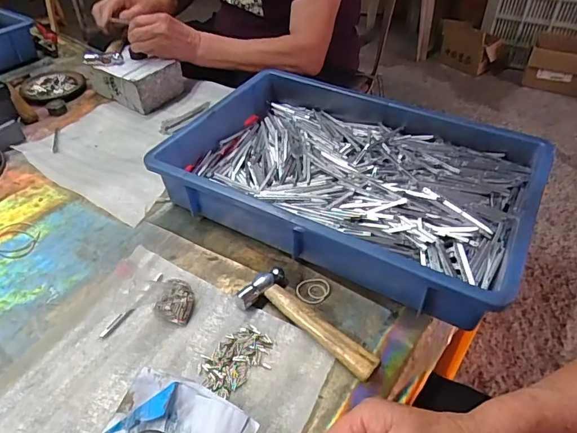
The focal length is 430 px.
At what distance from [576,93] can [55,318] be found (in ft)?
5.892

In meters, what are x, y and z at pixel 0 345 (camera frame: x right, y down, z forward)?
(-0.284, 0.127, 0.426)

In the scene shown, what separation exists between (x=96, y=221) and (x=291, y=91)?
1.126ft

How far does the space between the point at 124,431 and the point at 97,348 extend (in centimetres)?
12.0

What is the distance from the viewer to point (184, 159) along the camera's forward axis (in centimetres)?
57.6

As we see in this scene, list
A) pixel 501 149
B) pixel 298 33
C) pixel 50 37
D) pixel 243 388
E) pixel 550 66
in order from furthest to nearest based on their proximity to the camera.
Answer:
pixel 550 66, pixel 50 37, pixel 298 33, pixel 501 149, pixel 243 388

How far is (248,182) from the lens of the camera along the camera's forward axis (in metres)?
0.578

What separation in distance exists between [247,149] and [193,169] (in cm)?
9.1

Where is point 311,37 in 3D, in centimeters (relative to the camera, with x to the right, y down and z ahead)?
(4.2, -31.9, 76.8)

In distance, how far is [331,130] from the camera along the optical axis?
2.057 ft

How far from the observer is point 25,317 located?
1.473 ft

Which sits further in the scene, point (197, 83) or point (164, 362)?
point (197, 83)

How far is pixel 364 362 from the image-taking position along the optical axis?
15.45 inches

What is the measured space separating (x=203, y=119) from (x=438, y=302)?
374mm

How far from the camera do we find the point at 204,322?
0.442m

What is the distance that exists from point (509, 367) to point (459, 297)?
68.8 centimetres

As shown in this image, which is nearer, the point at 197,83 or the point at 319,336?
the point at 319,336

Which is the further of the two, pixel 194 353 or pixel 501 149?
pixel 501 149

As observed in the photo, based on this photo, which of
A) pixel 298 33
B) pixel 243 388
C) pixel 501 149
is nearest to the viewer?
pixel 243 388

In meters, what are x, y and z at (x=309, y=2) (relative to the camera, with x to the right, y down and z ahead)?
(0.036, -0.368, 0.740)

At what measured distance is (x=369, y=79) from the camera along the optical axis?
105.0 cm

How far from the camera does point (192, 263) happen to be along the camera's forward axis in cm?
50.2

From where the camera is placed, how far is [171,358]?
1.354 feet
